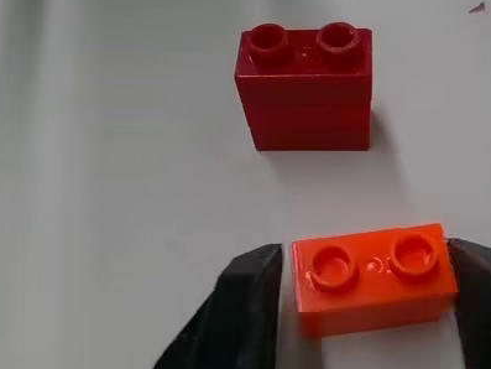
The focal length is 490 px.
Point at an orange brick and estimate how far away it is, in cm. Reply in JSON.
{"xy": [374, 274], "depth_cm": 9.6}
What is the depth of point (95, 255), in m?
0.122
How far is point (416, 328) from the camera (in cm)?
10.5
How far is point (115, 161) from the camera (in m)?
0.136
